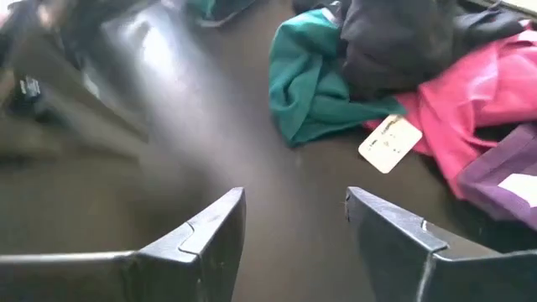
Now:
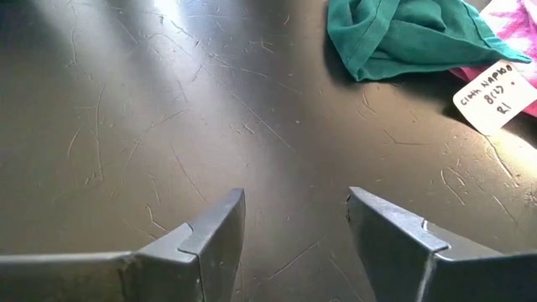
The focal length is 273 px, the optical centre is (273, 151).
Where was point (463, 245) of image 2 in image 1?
on the gripper
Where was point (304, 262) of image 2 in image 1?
[259, 282]
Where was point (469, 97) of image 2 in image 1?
[372, 144]
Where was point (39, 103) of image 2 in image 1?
[78, 194]
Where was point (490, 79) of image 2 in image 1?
[385, 129]
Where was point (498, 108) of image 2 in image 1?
[394, 149]
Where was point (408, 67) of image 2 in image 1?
[327, 127]
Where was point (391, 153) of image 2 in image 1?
[317, 195]
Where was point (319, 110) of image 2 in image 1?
[267, 170]
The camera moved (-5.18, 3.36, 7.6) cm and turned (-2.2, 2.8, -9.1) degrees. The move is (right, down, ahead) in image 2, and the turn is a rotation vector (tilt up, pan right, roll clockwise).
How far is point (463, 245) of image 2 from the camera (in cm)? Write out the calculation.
Match in image 1: it moves with the camera, so can't triangulate
Depth by eye ≈ 6.1 cm
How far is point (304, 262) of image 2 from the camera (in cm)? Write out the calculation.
Match in image 1: (259, 282)
Lens distortion: small
Corrected for the turn = (259, 282) rotated by (2.2, -2.8, 9.1) degrees = (226, 265)
Disparity in x = 226 - 304 = -78 px
Pixels from centre = 226 - 273 = -47 px
Depth = (focal length × move right - pixels from centre × move ahead) / disparity = (273 × (-5.18) - (-47) × 7.6) / (-78) = (-1414.14 - (-357.2)) / (-78) = -1056.94 / (-78) = 13.6 cm
